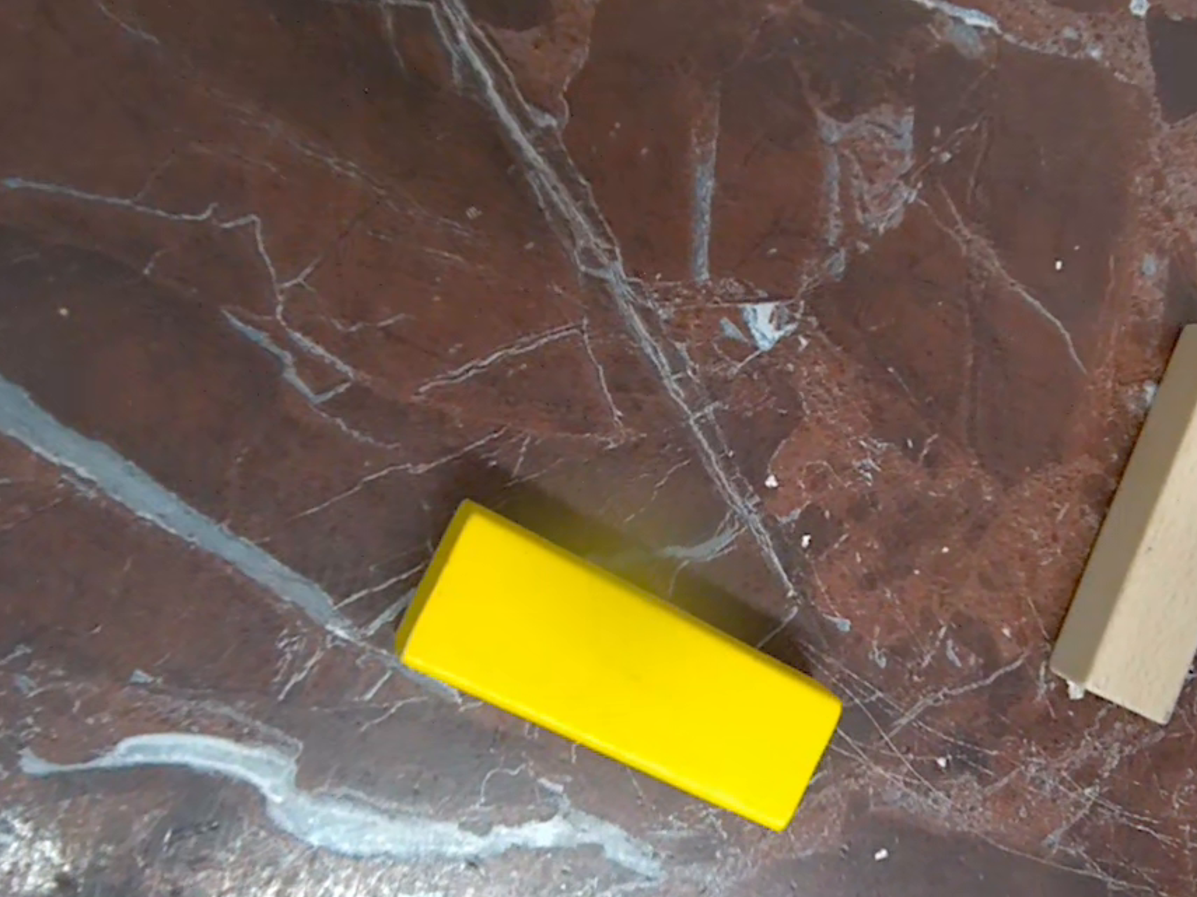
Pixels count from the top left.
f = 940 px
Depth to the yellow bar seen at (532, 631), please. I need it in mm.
approx. 180 millimetres

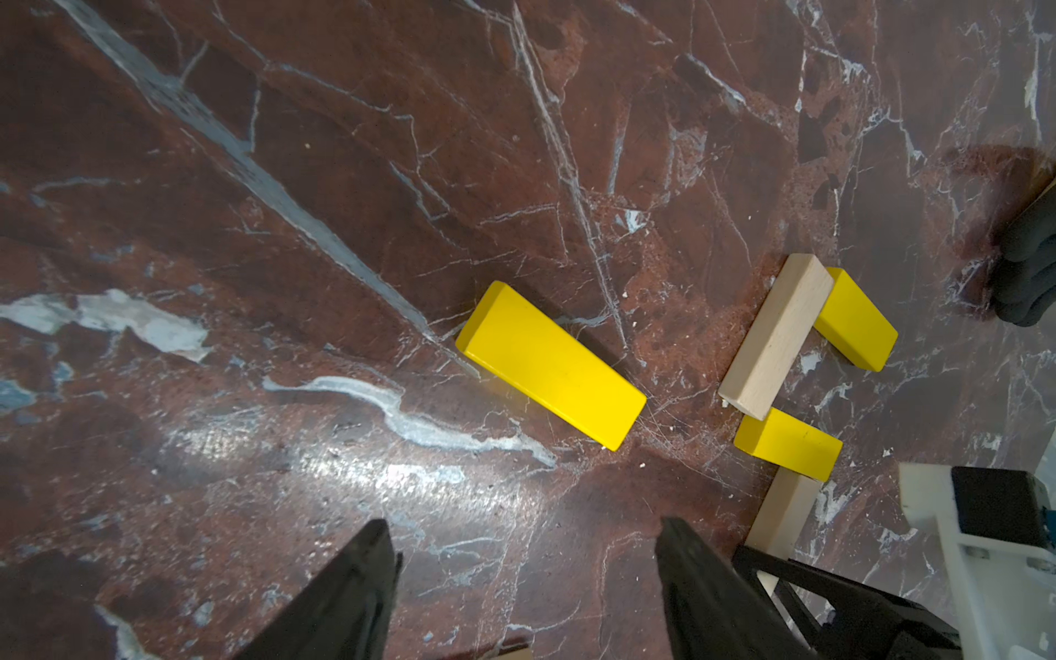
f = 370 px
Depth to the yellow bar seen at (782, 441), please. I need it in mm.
approx. 229 millimetres

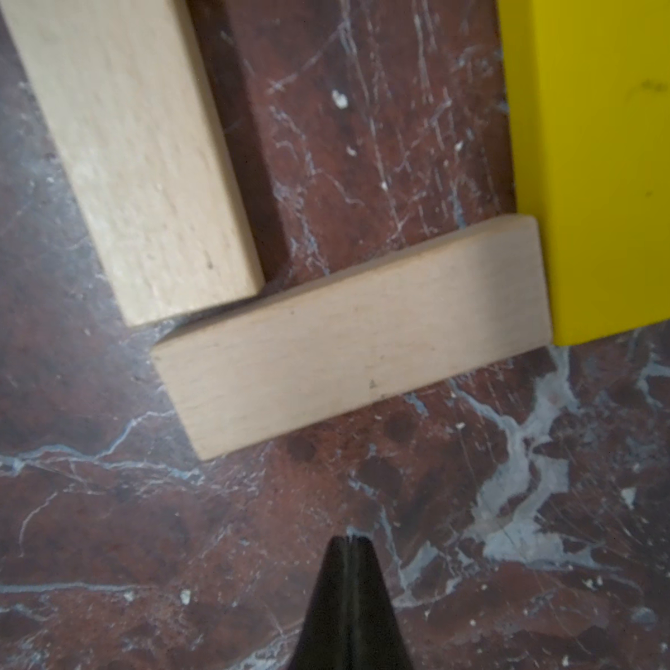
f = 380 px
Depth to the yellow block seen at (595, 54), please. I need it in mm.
approx. 73 millimetres

